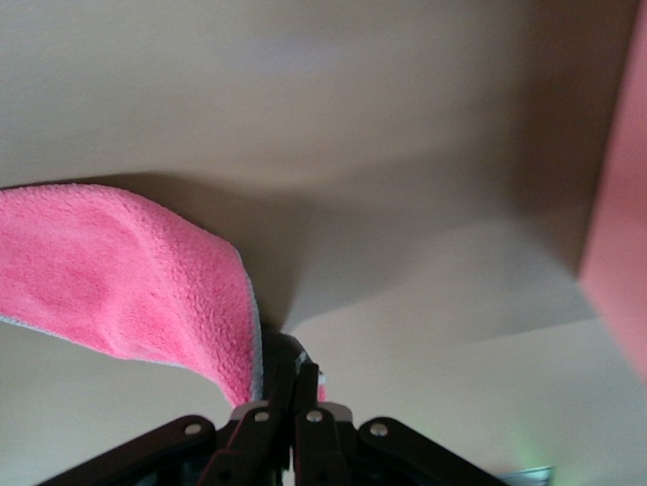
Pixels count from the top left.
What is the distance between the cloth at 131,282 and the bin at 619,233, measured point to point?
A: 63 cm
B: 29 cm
B: 29 cm
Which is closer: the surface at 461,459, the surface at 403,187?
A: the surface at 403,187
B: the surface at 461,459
B: the surface at 461,459
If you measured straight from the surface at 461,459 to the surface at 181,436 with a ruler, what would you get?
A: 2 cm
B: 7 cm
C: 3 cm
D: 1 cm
B: 7 cm
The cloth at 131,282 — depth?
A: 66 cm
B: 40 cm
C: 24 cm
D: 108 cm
C: 24 cm
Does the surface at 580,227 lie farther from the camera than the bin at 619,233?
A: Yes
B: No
A: Yes
